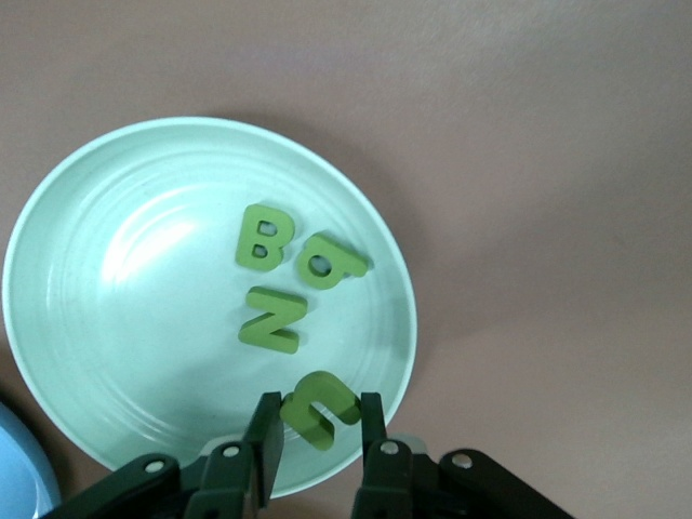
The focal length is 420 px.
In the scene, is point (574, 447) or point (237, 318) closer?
point (237, 318)

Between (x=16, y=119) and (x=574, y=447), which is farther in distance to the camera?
(x=574, y=447)

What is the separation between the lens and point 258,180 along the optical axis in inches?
7.86

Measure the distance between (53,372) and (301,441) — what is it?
13.4 cm

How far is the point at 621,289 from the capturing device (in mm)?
218

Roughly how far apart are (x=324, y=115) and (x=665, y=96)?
0.525ft

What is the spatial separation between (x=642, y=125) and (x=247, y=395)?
0.798ft

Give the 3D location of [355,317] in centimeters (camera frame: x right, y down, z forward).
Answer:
(0.3, 2.9, 21.3)

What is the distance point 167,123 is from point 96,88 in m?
0.059

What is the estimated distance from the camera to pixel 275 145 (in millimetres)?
179

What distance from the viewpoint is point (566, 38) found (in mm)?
189

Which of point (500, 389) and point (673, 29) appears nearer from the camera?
point (673, 29)

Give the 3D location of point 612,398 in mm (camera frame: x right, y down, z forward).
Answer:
(149, 78, 234)

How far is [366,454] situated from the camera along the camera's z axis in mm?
125

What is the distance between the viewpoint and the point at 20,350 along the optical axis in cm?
20.5

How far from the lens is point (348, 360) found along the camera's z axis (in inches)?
8.65

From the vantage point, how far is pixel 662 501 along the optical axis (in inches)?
9.90

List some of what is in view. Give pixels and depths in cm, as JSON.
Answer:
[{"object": "green letter", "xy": [320, 387], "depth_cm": 15.1}]
